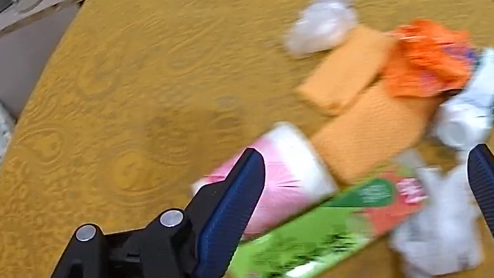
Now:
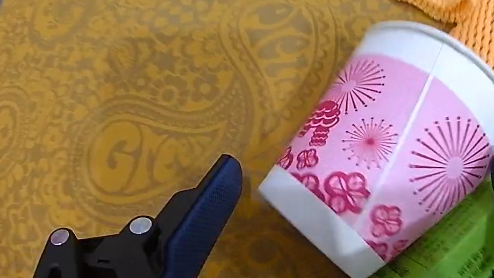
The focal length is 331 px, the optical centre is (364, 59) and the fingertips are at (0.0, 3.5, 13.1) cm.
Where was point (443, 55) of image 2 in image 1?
[294, 145]
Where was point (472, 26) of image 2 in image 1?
[344, 118]
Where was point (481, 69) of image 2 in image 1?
[312, 155]
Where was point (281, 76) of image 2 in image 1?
[226, 139]
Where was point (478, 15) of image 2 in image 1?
[350, 111]
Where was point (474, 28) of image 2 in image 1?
[345, 120]
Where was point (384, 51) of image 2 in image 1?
[272, 138]
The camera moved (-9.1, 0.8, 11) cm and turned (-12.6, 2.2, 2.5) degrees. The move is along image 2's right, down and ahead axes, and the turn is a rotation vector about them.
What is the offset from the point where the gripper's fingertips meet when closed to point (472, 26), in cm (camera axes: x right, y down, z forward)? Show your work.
Match in image 1: (344, 118)
Lens distortion: small
With the camera's turn undone = (344, 118) rotated by (12.6, -2.2, -2.5) degrees = (333, 46)
Disparity in x = 333 - 472 = -139 px
Pixels from centre = 333 - 364 = -31 px
Depth = (focal length * move right - pixels from centre * move ahead) / disparity = (331 * (-9.1) - (-31) * 11) / (-139) = (-3012.1 - (-341)) / (-139) = -2671.1 / (-139) = 19.2 cm
Right of the camera ≈ 6.6 cm
Down from the camera ≈ -2.0 cm
From the fingertips = (right, down, depth) - fingertips = (6.6, -2.0, 19.2) - (0.0, 3.5, 13.1) = (6.6, -5.5, 6.1) cm
Would the fingertips close on that exact spot? no
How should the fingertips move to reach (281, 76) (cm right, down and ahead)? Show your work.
Match in image 1: (226, 139)
Lens distortion: too large to triangulate
Estimated depth ≈ 16.5 cm
Right of the camera = (x - centre x) * depth / focal length = (281 - 364) * 16.5 / 331 = -4.1 cm
Down from the camera = (y - centre y) * depth / focal length = (76 - 59) * 16.5 / 331 = 0.8 cm
From the fingertips = (right, down, depth) - fingertips = (-4.1, 0.8, 16.5) - (0.0, 3.5, 13.1) = (-4.1, -2.7, 3.4) cm
Would the fingertips close on that exact spot? no
